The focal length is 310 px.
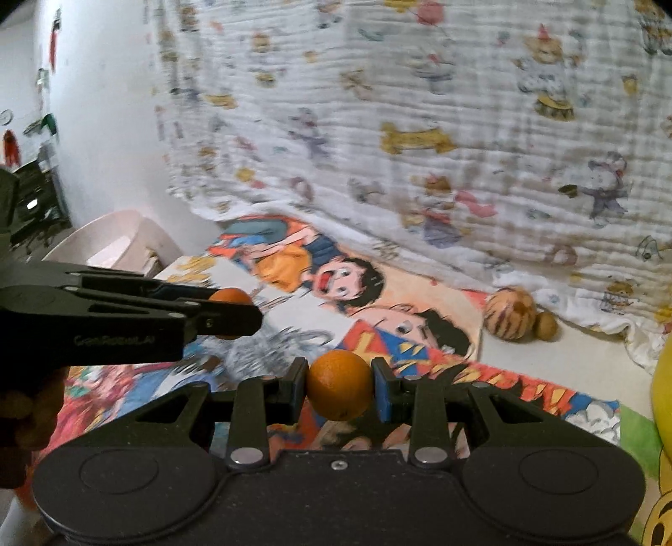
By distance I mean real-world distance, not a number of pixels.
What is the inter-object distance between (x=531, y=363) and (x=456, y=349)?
74 millimetres

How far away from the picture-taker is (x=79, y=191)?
1354mm

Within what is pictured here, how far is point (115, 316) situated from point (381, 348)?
0.217m

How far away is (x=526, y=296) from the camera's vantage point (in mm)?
252

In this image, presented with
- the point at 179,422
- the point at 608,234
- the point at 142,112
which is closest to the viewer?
the point at 179,422

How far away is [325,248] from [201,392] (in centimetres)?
30.7

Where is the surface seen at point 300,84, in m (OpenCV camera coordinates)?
(-0.045, -0.228, 0.295)

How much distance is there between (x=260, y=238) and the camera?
401 mm

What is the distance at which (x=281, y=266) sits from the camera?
0.367m

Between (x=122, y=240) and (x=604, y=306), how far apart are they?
49.47 inches

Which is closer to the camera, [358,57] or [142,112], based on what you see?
[358,57]

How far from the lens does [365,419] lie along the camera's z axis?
21.7cm

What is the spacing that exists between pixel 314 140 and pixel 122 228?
35.68 inches

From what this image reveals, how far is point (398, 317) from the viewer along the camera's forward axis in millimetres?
302

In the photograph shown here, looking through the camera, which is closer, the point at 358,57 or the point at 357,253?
the point at 358,57

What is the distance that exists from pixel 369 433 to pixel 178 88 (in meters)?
0.602

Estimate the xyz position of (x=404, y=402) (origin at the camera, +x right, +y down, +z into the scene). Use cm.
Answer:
(2.2, 3.8, 10.2)

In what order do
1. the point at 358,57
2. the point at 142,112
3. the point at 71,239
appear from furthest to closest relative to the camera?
the point at 71,239
the point at 142,112
the point at 358,57

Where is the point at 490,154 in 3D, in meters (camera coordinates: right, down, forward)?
(0.133, -0.120, 0.238)

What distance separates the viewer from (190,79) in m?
0.404

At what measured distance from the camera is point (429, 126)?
25.2 cm

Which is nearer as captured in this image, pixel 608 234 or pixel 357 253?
pixel 608 234

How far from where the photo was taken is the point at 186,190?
559 millimetres
